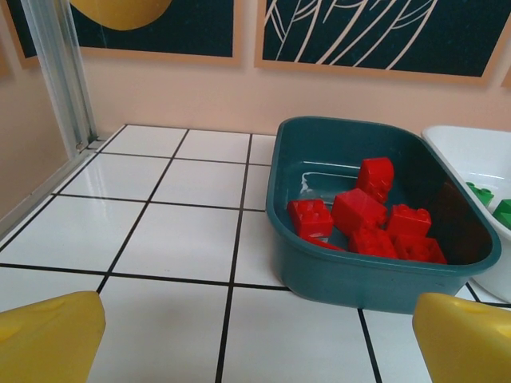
What would you say the width of the teal tub seen at (320, 152) is (inches)? Tell me briefly.
Answer: roughly 6.4 inches
From where this photo was taken, how far away is the teal tub seen at (320, 152) (inches)? Tell me briefly.
Answer: 15.9 inches.
